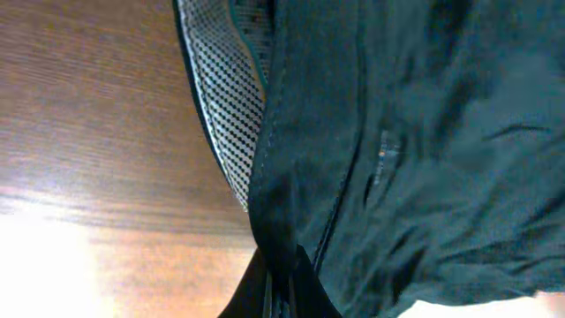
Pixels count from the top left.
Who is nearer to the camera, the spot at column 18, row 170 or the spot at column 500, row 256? spot at column 18, row 170
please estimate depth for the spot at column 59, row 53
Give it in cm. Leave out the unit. 14.8
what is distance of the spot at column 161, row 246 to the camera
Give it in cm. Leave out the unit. 19.9
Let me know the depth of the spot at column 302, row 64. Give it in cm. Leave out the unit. 17.8
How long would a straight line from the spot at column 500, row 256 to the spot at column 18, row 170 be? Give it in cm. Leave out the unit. 40.9
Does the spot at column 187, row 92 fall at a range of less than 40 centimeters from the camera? yes
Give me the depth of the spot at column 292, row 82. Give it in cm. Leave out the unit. 17.8
